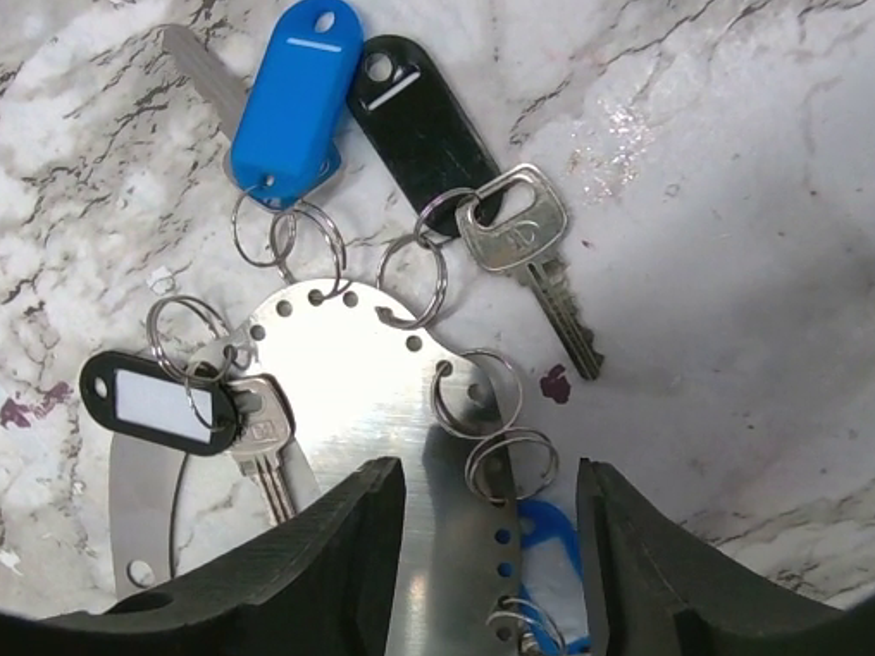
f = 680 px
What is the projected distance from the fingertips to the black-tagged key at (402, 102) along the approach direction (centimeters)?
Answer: 6.9
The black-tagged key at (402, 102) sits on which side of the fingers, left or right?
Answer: left
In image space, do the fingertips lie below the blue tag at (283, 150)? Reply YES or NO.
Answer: YES
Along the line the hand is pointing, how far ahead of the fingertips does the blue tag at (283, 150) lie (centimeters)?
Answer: 5.5
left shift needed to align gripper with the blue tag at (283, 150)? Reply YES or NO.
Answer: YES
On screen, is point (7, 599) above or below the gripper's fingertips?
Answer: below
